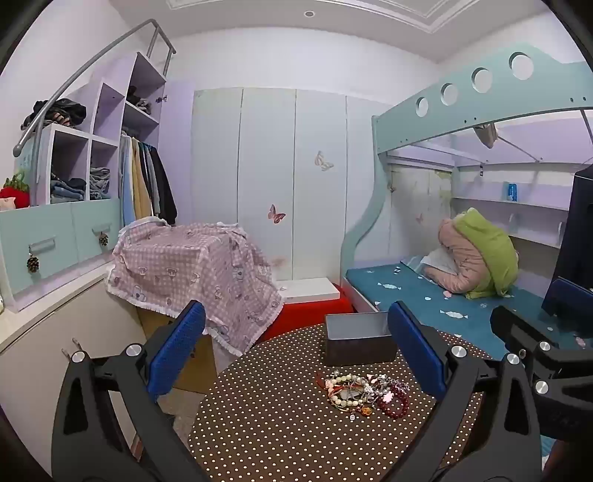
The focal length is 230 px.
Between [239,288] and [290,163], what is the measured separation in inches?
36.21

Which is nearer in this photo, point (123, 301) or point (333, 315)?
point (333, 315)

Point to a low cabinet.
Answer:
(45,334)

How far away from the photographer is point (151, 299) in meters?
0.851

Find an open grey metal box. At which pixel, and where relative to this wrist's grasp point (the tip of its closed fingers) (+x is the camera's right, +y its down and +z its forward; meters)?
[360,339], offset (0.114, 0.146, 0.238)

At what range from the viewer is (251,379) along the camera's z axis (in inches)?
13.66

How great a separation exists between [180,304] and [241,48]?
186.8 cm

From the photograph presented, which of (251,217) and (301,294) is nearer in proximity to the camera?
(301,294)

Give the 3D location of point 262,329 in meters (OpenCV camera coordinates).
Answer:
(-0.207, 0.543, 1.281)

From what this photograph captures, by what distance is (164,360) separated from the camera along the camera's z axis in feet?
0.213

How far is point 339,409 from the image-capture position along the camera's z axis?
0.275 metres

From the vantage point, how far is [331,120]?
1.541 metres

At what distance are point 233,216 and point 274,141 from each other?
2.013 feet

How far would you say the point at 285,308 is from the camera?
4.485 ft

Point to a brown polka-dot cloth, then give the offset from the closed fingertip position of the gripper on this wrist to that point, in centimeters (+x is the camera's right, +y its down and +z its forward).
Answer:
(282, 426), offset (-2.1, 23.6, 11.4)

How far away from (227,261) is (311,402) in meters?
0.887

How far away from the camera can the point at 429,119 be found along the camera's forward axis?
934 mm

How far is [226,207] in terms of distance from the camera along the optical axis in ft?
5.072

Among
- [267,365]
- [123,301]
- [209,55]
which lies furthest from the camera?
[209,55]

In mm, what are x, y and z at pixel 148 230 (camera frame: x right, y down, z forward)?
(-790, -47, 1031)
